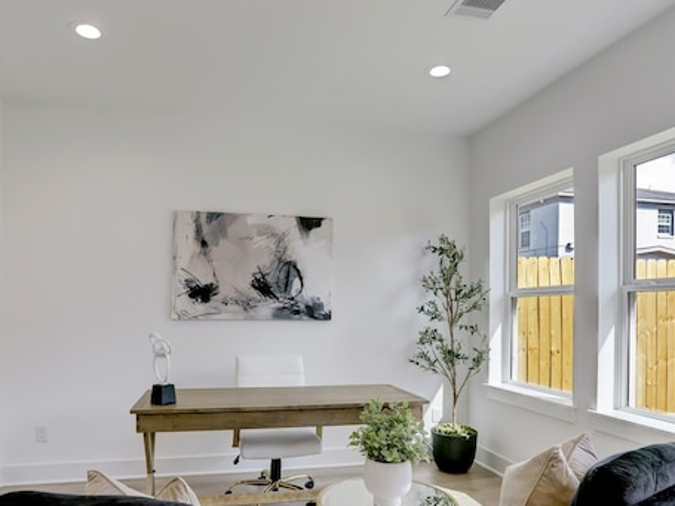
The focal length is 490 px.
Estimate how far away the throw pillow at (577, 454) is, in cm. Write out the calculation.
Edge pixels: (562, 443), (581, 480)
Actual size ≈ 14.9 cm
Size in the image = sqrt((581 - 562)^2 + (480 - 443)^2) = 42 px
Distance from the camera = focal length * actual size / size in the image = 490 * 14.9 / 42 = 173.8 cm
